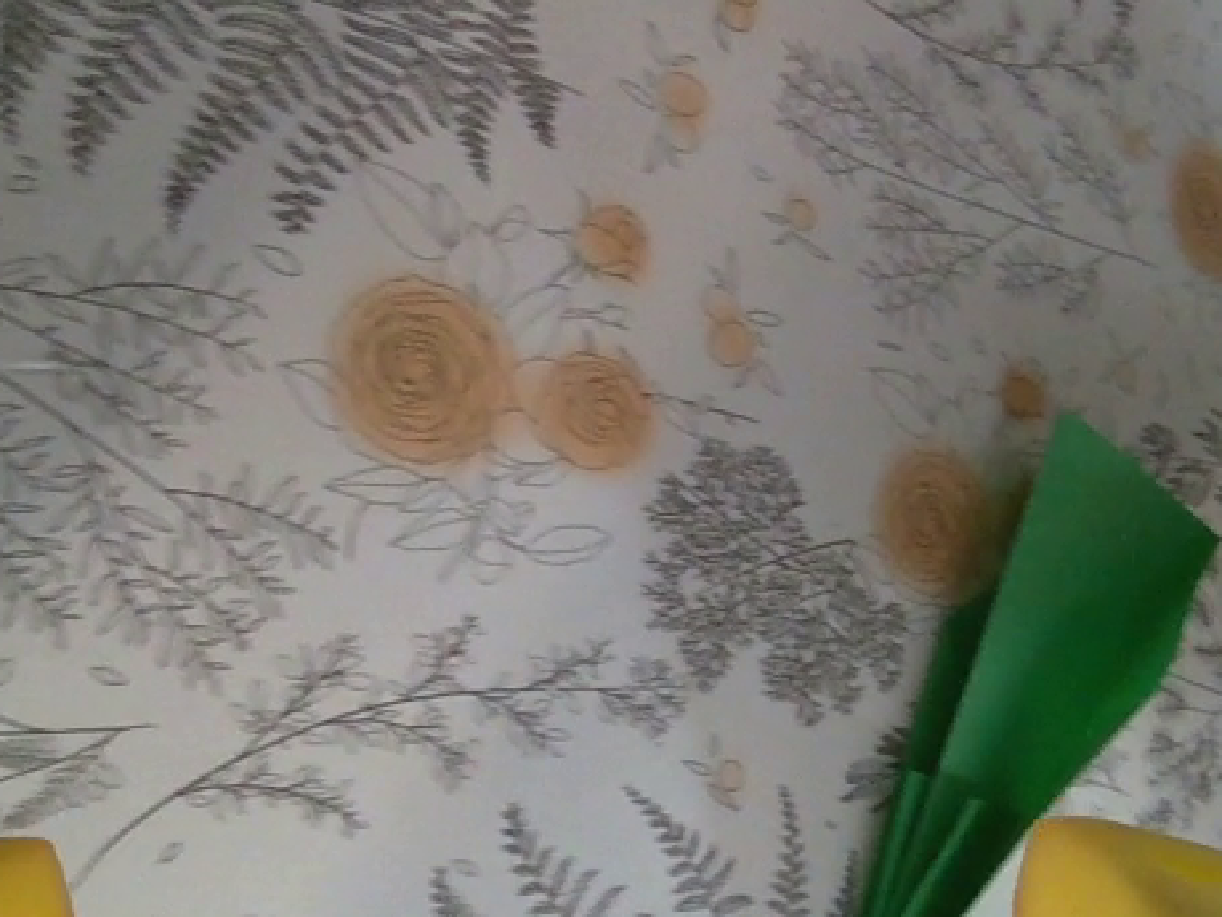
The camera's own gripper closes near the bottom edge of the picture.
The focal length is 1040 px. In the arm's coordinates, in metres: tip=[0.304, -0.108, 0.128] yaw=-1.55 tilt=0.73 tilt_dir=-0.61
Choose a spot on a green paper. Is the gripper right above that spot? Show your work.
Green paper: pixel (1053, 660)
Spot straight below the gripper: (258, 754)
Error right in the picture ≈ 0.200 m
Error up in the picture ≈ 0.012 m
Picture right, in the arm's axes = (cos(yaw), sin(yaw)) = (cos(-1.55), sin(-1.55)) = (0.021, -1.000)
Picture up, in the arm's axes = (-sin(yaw), cos(yaw)) = (1.000, 0.021)
Move = error right × picture right + error up × picture up = 0.200 × (0.021, -1.000) + 0.012 × (1.000, 0.021) = (0.016, -0.200) m
Target = tip + move = (0.304, -0.108) + (0.016, -0.200) = (0.320, -0.308) m
Distance to move = √(0.016² + (-0.200)²) = 0.201 m
Lined up (within 0.02 m)? 0.201 ≥ 0.02, so no
